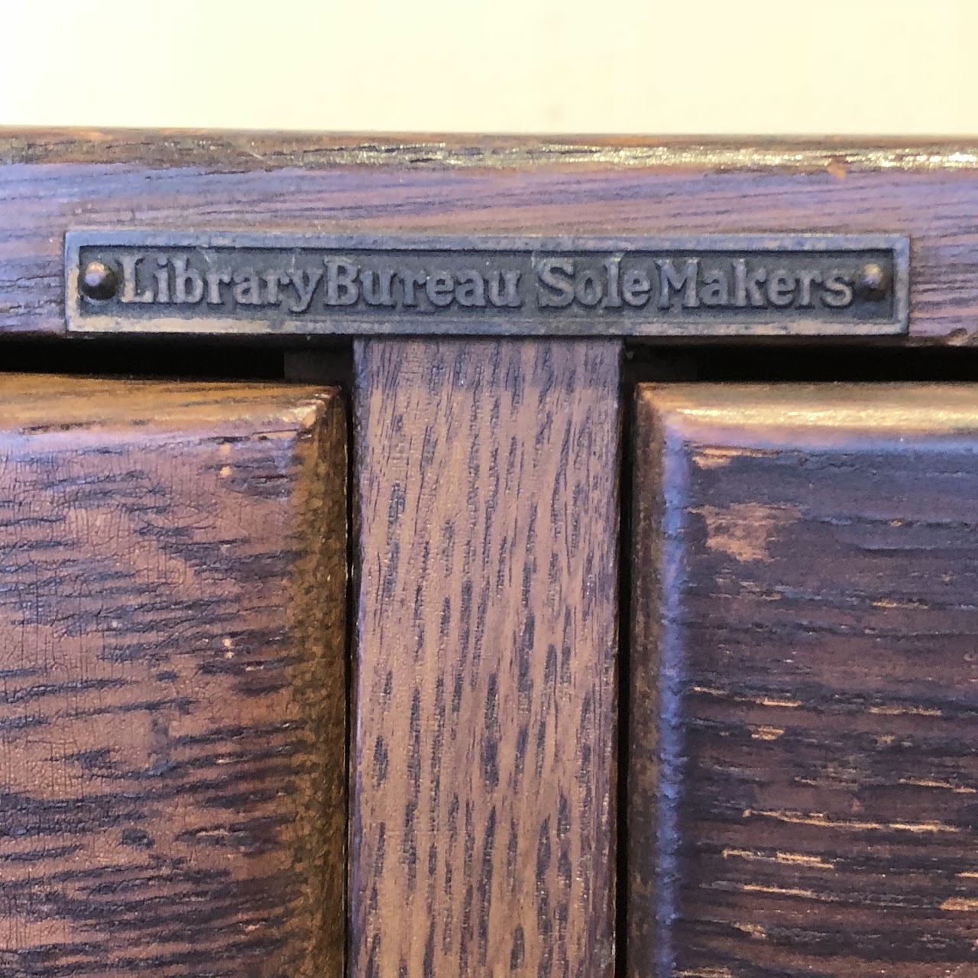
(1) camera to the metal nameplate distance pls
Solution: 10.4 centimetres
(2) What would a ruler say the metal nameplate is, lengthwise?
Solution: 6.5 centimetres
